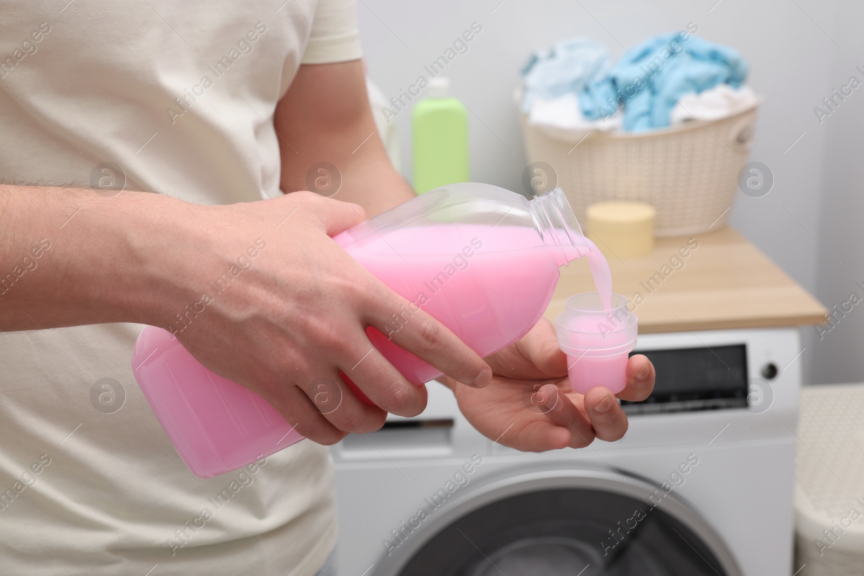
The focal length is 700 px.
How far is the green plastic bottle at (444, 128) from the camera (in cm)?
143.1
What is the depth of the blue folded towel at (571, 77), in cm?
139.0
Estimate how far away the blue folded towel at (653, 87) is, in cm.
133.1
